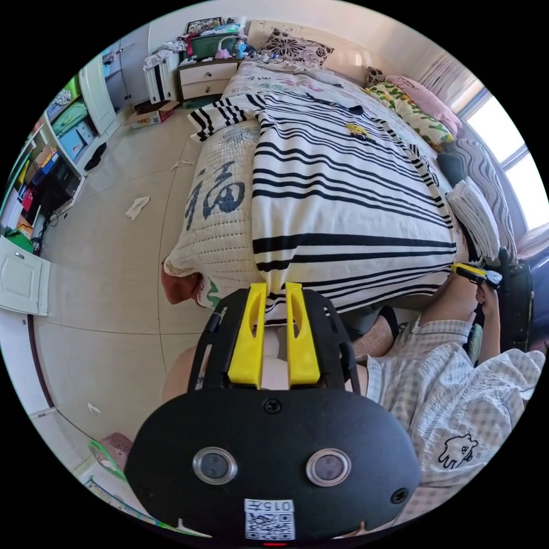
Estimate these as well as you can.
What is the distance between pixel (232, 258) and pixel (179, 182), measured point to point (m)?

0.844

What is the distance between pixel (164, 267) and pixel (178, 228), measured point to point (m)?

0.513

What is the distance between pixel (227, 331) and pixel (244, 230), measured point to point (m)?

0.107

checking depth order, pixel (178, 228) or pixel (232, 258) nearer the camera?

pixel (232, 258)

